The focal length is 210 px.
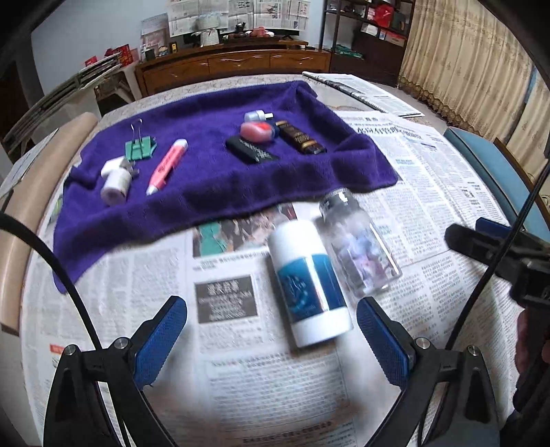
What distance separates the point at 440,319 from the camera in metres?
0.130

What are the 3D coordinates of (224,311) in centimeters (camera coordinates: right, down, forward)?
(-3.2, 4.9, 13.7)

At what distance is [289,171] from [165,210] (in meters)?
0.103

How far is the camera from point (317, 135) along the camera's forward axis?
0.240 metres

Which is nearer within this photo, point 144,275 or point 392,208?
point 144,275

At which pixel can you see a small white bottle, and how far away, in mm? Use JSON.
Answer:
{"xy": [115, 182], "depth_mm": 162}

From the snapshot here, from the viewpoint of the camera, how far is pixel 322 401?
0.344ft

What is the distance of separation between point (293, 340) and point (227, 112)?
12.10 inches

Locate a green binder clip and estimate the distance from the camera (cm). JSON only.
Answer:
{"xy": [139, 148], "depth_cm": 21.0}

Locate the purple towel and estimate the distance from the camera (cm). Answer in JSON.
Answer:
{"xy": [213, 186], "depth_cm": 15.1}

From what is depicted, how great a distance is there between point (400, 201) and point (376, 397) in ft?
0.616

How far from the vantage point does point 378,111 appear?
321 millimetres

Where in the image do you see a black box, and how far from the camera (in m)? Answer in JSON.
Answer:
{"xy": [251, 150], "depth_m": 0.202}

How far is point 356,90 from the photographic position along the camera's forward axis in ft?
1.233

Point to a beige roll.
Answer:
(53,166)

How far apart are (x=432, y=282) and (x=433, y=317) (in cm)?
3.3

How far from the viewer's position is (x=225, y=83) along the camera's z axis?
0.372m

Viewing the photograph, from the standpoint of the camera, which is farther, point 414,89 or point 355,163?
point 414,89

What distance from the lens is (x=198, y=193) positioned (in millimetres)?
151

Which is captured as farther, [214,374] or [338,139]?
[338,139]

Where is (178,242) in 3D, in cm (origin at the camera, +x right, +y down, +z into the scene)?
(-7.7, 0.3, 16.3)

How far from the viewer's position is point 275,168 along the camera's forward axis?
0.158 meters

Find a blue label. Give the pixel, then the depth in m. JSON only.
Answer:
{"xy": [309, 282], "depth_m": 0.114}
